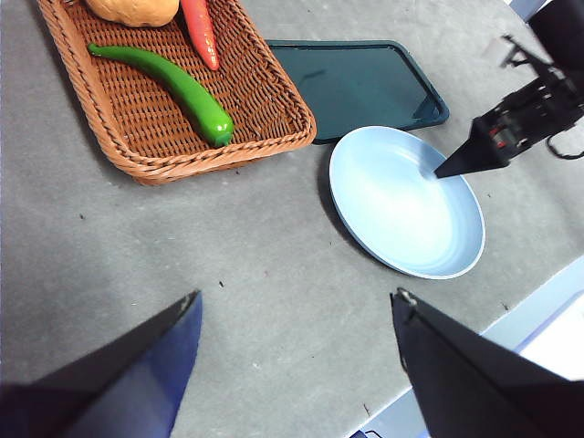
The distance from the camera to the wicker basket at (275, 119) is 41.9 cm.
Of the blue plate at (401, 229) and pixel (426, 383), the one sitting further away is the blue plate at (401, 229).
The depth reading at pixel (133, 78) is 40.9 cm.
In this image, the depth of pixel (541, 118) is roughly 39.9 cm.
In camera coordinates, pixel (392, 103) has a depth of 57.0 cm.
